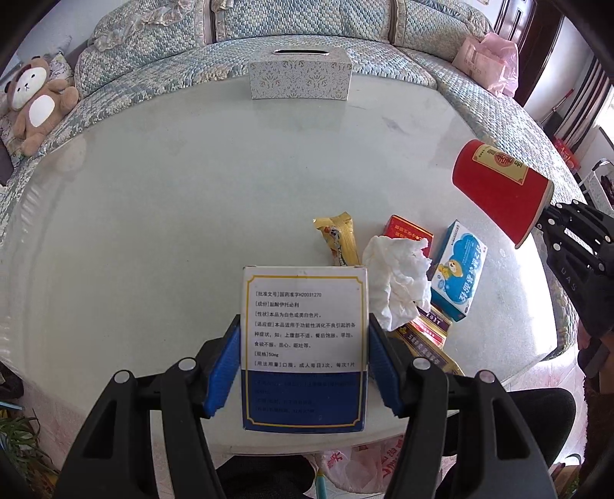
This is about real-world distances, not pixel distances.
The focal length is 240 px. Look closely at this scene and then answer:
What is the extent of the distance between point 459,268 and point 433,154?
221mm

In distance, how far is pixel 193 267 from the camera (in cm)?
24.5

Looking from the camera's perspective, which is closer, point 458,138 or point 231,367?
point 231,367

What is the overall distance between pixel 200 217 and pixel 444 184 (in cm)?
35.4

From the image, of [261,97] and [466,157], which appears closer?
[466,157]

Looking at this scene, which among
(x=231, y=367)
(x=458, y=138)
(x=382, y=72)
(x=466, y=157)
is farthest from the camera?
(x=382, y=72)

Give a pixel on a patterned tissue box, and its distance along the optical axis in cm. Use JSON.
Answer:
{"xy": [299, 77], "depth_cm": 33.5}

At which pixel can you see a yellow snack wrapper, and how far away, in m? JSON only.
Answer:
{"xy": [340, 238], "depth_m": 0.223}

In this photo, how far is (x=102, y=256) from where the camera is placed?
0.246m

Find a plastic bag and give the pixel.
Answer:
(357,465)

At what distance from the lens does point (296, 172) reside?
0.300 meters

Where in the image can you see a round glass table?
(173, 192)

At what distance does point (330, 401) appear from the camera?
9.4 cm

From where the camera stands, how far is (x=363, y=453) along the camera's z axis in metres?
0.174

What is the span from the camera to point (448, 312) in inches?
8.66

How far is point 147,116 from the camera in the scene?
1.245ft

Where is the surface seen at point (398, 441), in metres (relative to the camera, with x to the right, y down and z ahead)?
(0.100, 0.193, 0.177)

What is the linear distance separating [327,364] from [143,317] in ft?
0.755

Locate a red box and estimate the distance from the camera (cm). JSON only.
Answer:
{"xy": [407, 230], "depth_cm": 24.1}

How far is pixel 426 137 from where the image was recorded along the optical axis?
35.2 centimetres

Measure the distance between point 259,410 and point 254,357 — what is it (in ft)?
0.087

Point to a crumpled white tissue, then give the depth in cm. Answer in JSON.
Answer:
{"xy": [399, 280], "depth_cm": 18.0}

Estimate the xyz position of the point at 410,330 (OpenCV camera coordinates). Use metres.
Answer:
(0.093, 0.063, 0.185)
